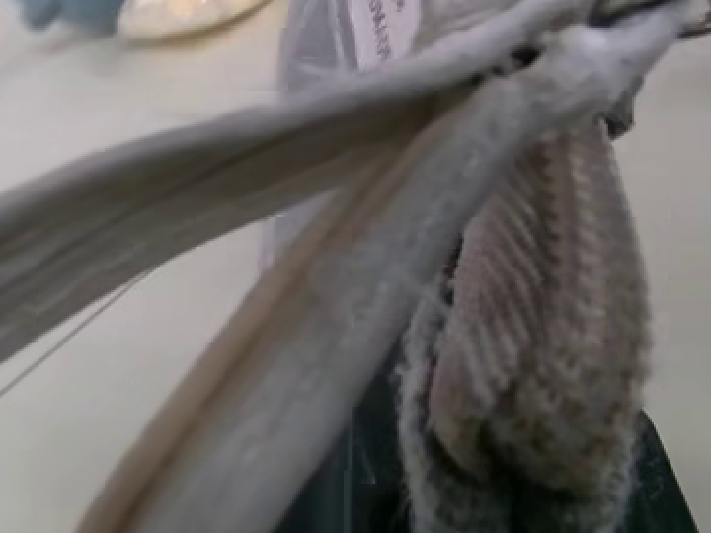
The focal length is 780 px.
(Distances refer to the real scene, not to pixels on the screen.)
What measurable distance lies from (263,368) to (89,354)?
16.7 cm

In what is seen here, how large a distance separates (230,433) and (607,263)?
0.108ft

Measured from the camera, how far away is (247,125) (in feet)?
0.214

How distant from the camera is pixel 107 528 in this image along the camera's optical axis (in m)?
0.069

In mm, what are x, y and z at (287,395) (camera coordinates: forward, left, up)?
(66, 6, -11)

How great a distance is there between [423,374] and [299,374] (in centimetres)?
1.0

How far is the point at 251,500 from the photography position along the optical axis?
0.066 m

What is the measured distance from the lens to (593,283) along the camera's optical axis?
5.6cm

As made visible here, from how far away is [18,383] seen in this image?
221mm

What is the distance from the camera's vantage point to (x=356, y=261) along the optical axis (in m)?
0.064

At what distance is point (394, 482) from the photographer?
6.7 centimetres

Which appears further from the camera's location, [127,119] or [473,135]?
[127,119]

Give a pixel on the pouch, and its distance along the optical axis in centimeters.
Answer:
(512,204), 6.0 centimeters

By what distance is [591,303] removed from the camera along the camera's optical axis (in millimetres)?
56

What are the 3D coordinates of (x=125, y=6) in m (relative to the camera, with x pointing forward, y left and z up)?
(0.366, 0.111, 0.125)

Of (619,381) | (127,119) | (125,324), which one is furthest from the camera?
(127,119)

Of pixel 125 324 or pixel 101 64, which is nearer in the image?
pixel 125 324
